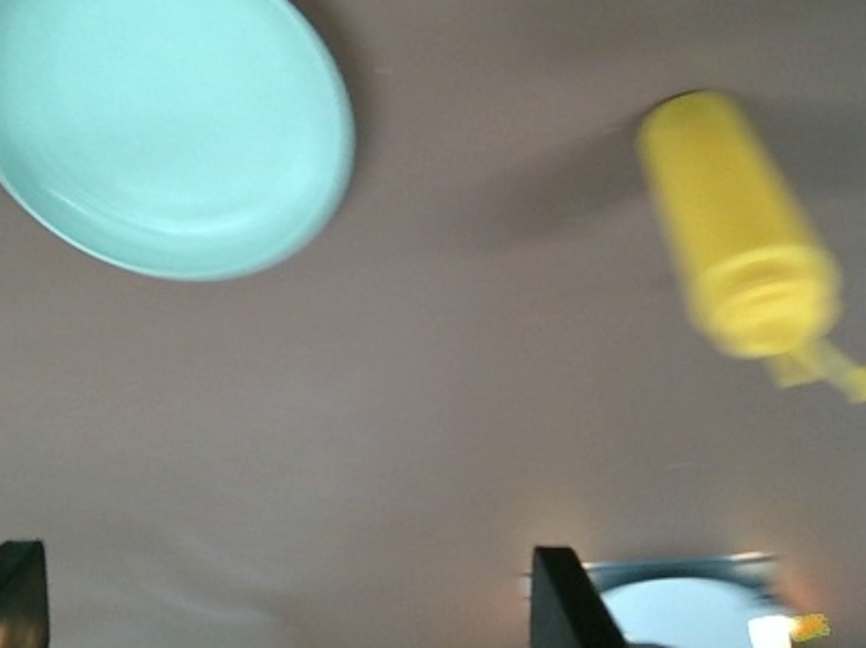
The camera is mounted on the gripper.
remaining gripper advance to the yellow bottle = 0.14 m
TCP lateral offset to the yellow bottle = right by 0.16 m
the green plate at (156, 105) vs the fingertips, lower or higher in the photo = higher
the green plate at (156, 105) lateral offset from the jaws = left by 0.09 m
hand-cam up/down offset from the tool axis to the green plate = up by 0.11 m
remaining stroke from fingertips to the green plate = 0.29 m
